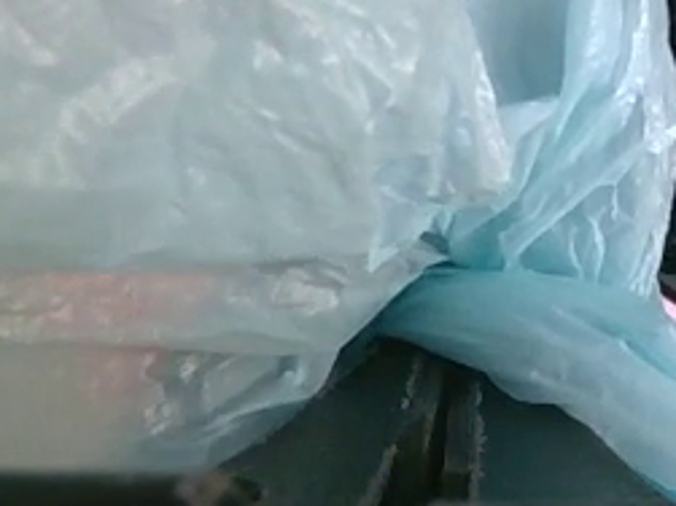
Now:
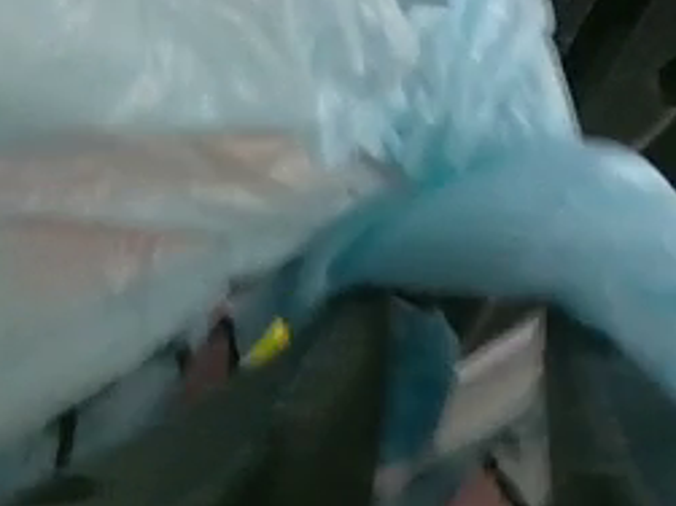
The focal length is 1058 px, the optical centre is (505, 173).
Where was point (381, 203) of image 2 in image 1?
moved
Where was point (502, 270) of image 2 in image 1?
moved
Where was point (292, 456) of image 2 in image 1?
on the gripper
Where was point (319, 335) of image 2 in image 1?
on the gripper
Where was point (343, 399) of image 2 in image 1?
on the gripper
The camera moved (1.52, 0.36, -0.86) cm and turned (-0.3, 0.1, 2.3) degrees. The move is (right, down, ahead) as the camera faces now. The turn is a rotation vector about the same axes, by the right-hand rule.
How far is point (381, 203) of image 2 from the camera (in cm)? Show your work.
Same point in image 1: it moved, so can't triangulate
Estimated depth ~ 11.8 cm
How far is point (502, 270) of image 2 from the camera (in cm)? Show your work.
Same point in image 1: it moved, so can't triangulate
Estimated depth ~ 11.8 cm
